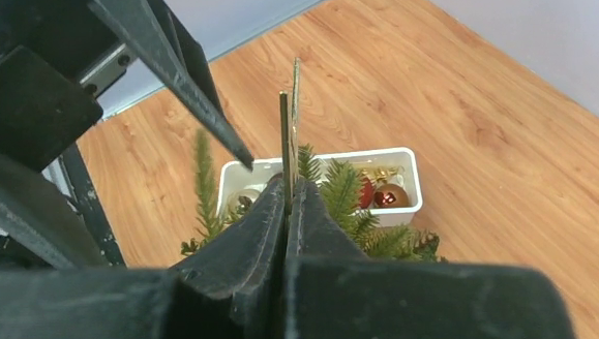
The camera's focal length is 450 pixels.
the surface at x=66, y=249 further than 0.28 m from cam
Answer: nope
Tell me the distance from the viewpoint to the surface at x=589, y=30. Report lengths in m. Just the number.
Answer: 0.60
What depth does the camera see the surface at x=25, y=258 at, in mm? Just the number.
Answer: 542
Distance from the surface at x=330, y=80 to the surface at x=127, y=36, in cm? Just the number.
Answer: 65
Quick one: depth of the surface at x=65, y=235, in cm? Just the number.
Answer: 16
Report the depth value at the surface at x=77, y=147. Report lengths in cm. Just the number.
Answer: 79
